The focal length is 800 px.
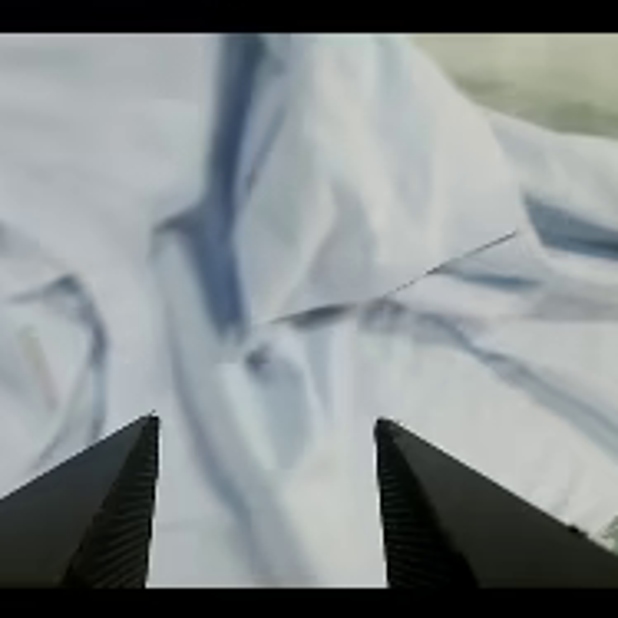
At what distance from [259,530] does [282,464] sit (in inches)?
1.29

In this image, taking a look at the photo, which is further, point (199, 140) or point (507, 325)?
point (507, 325)

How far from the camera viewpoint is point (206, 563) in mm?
353

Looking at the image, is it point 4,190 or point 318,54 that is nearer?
point 4,190

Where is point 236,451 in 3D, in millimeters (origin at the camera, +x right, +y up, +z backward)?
(-32, -63, -350)

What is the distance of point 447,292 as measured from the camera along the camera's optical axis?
40.8 centimetres

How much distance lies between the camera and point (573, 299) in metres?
0.471

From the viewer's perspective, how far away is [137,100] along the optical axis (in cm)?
29.0

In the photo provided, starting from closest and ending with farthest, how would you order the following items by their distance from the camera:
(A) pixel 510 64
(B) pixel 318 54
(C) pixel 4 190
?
(C) pixel 4 190 < (B) pixel 318 54 < (A) pixel 510 64

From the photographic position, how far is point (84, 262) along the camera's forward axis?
11.45 inches

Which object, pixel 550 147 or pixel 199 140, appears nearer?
pixel 199 140

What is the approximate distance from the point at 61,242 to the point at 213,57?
9.2 centimetres

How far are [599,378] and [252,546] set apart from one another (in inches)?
10.13

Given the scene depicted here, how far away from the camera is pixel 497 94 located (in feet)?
1.316

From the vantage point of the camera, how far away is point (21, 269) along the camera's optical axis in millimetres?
277

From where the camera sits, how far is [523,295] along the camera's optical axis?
17.50 inches

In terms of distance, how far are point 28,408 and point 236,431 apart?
94 mm

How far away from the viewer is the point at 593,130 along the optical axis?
17.77 inches

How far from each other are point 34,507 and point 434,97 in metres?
0.329

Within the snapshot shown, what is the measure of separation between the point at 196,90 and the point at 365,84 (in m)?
0.084

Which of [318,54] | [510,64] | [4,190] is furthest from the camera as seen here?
[510,64]

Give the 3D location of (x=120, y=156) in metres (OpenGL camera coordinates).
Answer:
(-0.069, 0.056, -0.291)

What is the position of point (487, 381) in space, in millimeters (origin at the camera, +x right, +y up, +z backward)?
(98, -40, -441)
